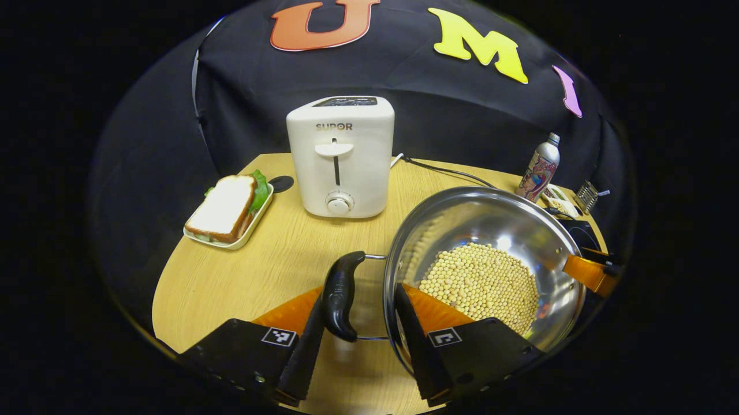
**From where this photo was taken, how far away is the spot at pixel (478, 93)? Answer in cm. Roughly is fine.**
35 centimeters.

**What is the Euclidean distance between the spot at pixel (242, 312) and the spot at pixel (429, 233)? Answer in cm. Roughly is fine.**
22 centimeters.

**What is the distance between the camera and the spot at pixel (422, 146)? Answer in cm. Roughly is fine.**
49 centimeters.

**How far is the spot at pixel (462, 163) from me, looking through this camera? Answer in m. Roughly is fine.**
0.52 meters.

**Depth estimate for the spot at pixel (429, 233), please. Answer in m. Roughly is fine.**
0.19 meters.

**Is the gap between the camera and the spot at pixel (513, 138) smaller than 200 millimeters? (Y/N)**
N.

